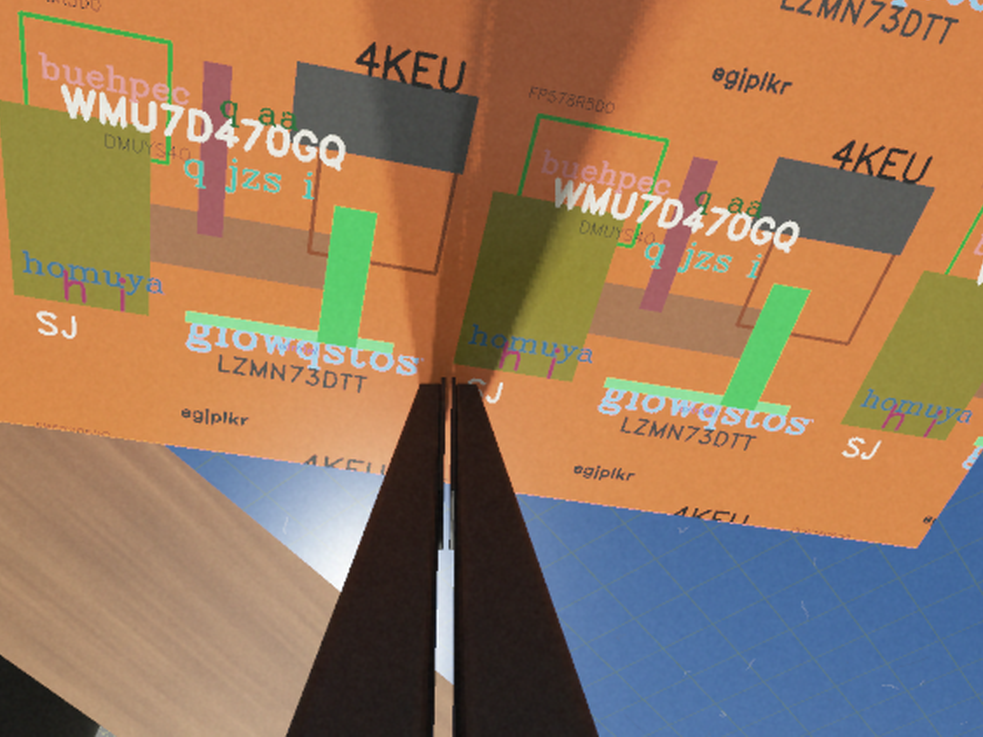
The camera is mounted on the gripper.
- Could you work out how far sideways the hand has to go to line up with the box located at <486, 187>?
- right: 0.006 m
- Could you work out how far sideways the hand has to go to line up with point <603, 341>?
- right: 0.029 m
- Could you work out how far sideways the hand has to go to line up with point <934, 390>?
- right: 0.095 m
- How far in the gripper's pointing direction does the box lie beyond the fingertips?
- 0.014 m
